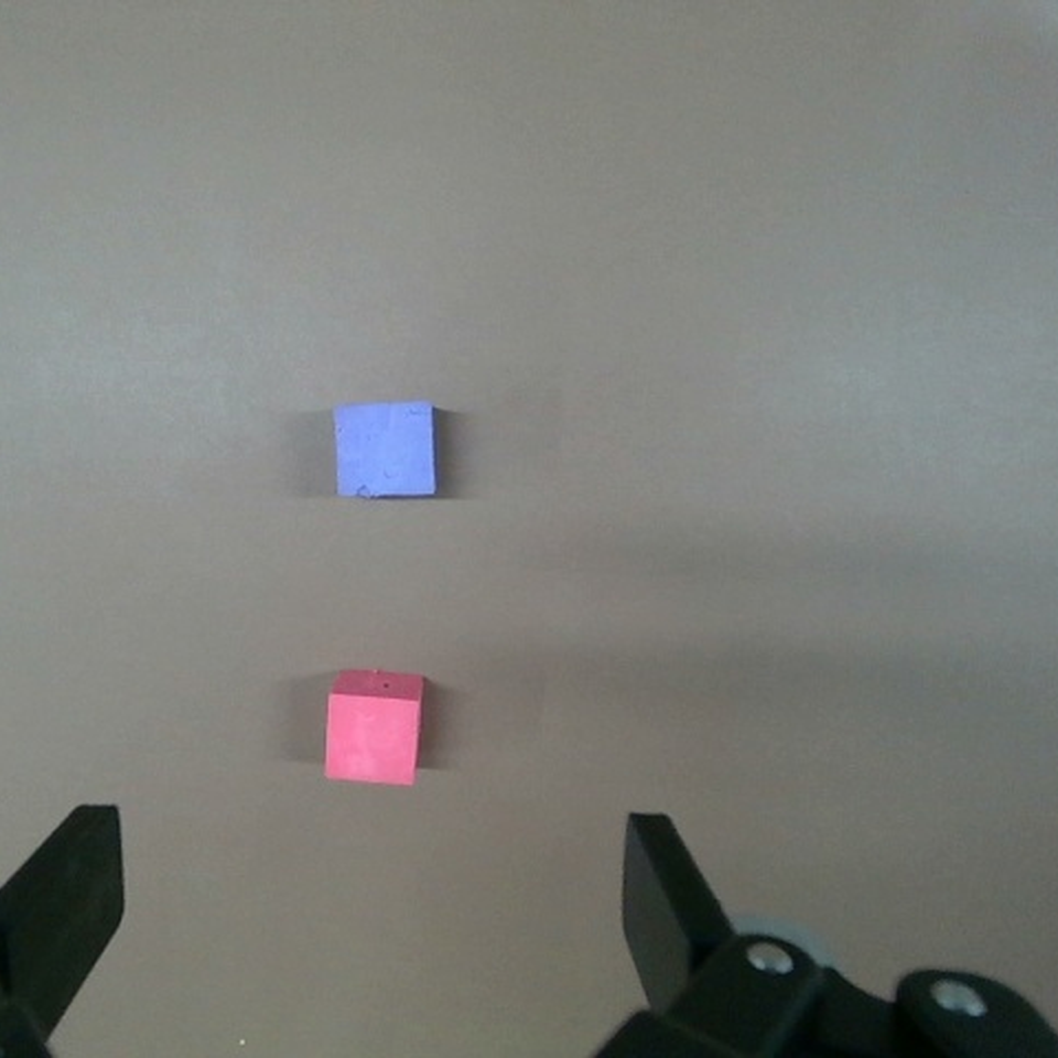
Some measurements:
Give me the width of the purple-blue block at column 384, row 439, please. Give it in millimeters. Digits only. 60
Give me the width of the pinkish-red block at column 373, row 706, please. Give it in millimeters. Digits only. 58
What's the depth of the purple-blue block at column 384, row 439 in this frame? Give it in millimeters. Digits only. 543
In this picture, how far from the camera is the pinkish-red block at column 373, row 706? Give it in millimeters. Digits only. 562
